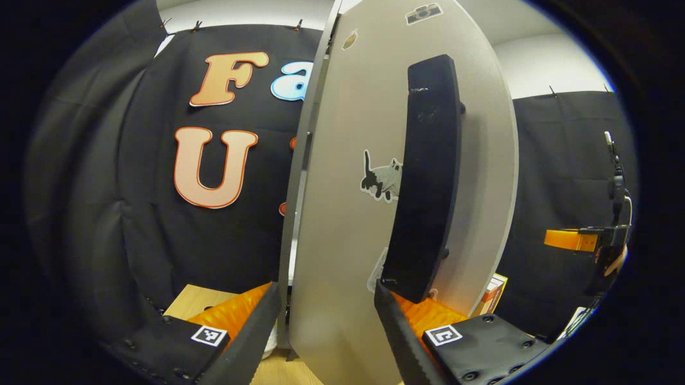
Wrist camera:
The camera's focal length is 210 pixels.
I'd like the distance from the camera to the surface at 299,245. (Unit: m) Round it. 0.32 meters.
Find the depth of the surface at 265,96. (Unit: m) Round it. 0.69 meters.
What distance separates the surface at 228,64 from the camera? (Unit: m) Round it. 0.64 meters.
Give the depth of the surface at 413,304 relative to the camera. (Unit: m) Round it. 0.10 meters.
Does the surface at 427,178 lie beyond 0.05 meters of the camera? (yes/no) Yes.
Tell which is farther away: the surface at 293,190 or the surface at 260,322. The surface at 293,190.
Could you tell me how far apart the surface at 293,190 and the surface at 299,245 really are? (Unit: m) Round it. 0.10 meters.
